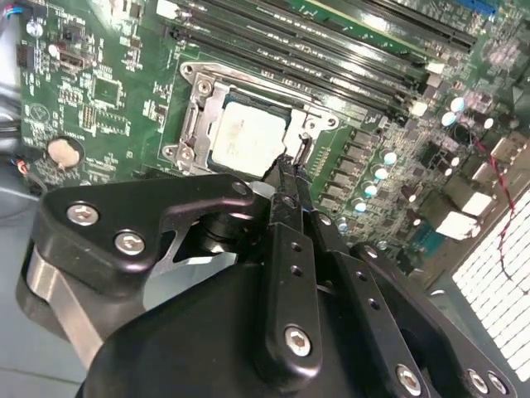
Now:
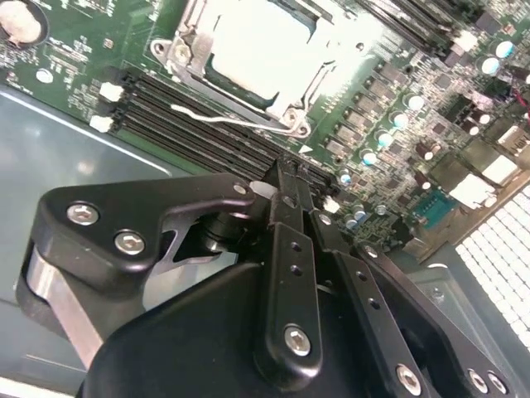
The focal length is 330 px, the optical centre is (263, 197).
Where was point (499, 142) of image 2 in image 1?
[473, 178]
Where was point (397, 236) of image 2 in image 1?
[401, 267]
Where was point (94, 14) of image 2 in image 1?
[116, 137]
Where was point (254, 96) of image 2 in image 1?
[251, 175]
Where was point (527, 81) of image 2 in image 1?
[485, 126]
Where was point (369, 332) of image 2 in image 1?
on the gripper
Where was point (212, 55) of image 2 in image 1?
[211, 151]
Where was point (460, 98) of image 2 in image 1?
[431, 145]
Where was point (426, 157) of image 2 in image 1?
[411, 200]
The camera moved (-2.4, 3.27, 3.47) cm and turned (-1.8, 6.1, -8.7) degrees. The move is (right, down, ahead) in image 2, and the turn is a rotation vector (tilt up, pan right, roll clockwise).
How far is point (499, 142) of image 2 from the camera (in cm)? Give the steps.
Match in image 1: (473, 178)
Lens distortion: small
Without the rotation = (473, 178) rotated by (1.8, -6.1, 8.7) degrees = (428, 197)
Disparity in x = 428 - 499 = -71 px
Pixels from centre = 428 - 263 = 165 px
Depth = (focal length * move right - pixels from centre * move ahead) / disparity = (330 * (-2.4) - 165 * 3.47) / (-71) = (-792 - 572.55) / (-71) = -1364.55 / (-71) = 19.2 cm
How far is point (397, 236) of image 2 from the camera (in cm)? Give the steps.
Match in image 1: (401, 267)
Lens distortion: small
Without the rotation = (401, 267) rotated by (1.8, -6.1, 8.7) degrees = (350, 271)
Disparity in x = 350 - 397 = -47 px
Pixels from centre = 350 - 263 = 87 px
Depth = (focal length * move right - pixels from centre * move ahead) / disparity = (330 * (-2.4) - 87 * 3.47) / (-47) = (-792 - 301.89) / (-47) = -1093.89 / (-47) = 23.3 cm
